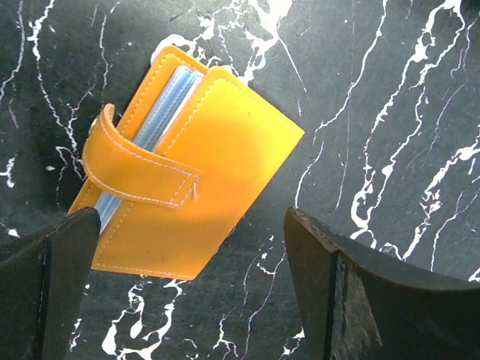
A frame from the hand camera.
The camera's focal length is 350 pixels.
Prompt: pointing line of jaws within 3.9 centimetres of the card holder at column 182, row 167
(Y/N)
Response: Y

